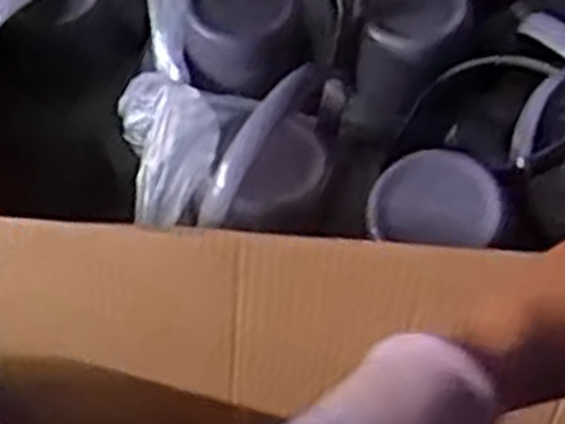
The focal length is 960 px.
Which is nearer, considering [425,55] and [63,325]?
[63,325]

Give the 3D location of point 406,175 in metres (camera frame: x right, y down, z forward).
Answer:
(0.086, -0.024, 0.679)

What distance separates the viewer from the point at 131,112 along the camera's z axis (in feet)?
2.303

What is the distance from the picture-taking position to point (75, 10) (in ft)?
2.530

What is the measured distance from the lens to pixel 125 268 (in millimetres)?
630

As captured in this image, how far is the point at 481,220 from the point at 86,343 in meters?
0.289

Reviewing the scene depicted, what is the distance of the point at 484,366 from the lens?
1.234 ft

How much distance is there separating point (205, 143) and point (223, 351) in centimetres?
14.5

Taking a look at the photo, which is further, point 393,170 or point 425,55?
point 425,55

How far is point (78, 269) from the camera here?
631 mm

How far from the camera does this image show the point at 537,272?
41.9 centimetres

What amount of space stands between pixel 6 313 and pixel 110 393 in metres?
0.101

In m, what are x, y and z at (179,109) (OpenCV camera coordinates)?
(-0.070, -0.069, 0.661)

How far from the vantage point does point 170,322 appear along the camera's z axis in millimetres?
657

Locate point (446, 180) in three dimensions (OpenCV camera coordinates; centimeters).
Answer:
(11.2, -2.1, 67.6)

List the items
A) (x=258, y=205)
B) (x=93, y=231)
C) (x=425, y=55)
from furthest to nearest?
(x=425, y=55) > (x=258, y=205) > (x=93, y=231)

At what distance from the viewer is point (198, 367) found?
68.5 cm

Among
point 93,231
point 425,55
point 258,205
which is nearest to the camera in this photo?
point 93,231

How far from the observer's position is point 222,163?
679mm

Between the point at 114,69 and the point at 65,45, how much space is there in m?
0.050

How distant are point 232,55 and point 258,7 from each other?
7.4 cm

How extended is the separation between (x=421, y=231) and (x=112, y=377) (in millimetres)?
246
